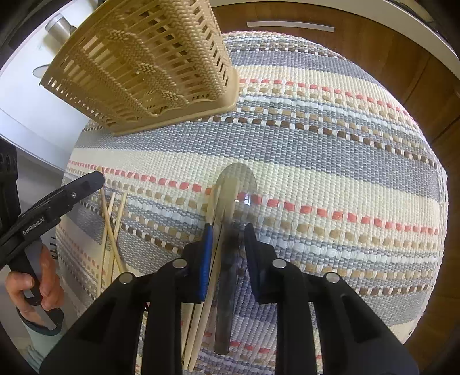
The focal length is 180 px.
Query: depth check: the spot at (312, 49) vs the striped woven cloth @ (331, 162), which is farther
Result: spot at (312, 49)
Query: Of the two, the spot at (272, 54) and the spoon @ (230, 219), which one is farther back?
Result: spot at (272, 54)
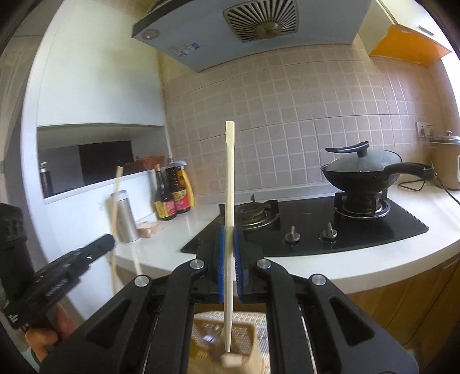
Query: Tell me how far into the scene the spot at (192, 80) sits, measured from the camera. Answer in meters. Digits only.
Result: 0.873
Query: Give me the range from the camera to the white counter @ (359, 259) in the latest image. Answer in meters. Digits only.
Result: 0.276
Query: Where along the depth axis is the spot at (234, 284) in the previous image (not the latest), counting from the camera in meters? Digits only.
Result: 0.123
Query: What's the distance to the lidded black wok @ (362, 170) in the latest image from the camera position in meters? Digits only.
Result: 0.377
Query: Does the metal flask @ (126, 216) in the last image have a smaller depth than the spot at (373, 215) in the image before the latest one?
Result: nope
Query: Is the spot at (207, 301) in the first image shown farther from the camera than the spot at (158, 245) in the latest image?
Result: nope
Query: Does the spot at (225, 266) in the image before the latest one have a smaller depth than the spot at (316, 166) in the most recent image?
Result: yep
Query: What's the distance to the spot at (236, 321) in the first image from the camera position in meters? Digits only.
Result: 0.113
